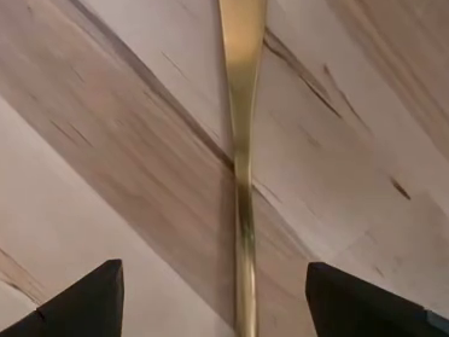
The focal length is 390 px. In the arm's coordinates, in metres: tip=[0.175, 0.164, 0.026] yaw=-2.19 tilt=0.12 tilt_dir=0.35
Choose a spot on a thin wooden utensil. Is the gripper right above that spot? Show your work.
Thin wooden utensil: pixel (244, 173)
Spot straight below the gripper: (228, 231)
Gap right in the picture ≈ 0.005 m
Gap up in the picture ≈ 0.022 m
Picture right, in the arm's axes = (cos(yaw), sin(yaw)) = (cos(-2.19), sin(-2.19)) = (-0.580, -0.814)
Picture up, in the arm's axes = (-sin(yaw), cos(yaw)) = (0.814, -0.580)
Move = gap right · picture right + gap up · picture up = 0.005 · (-0.580, -0.814) + 0.022 · (0.814, -0.580) = (0.015, -0.017) m
New position = tip + move = (0.175, 0.164) + (0.015, -0.017) = (0.190, 0.147) m
Distance to move = √(0.015² + (-0.017)²) = 0.023 m
Lined up (within 0.02 m)? 0.023 ≥ 0.02, so no
